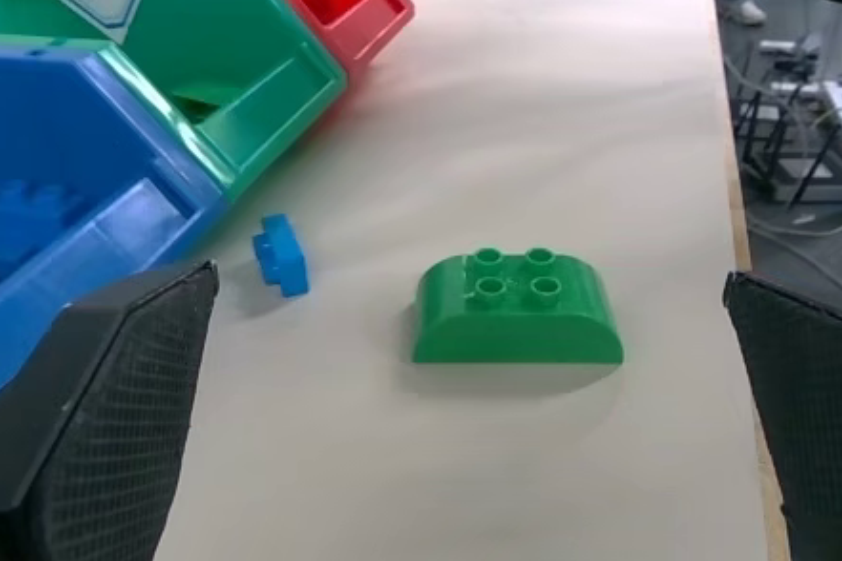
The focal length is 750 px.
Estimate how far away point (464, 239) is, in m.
0.29
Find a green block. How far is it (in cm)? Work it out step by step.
Location: (535, 308)
Opposite edges: (417, 304), (608, 306)
Size in pixels = √((608 - 417)² + (306 - 304)²) = 191 px
True size ≈ 5.8 cm
Distance = focal length × true size / size in pixels = 750 × 5.8 / 191 = 22.8 cm
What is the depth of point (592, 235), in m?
0.28
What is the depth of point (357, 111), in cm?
39.4
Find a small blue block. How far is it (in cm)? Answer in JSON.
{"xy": [279, 254], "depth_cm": 25.8}
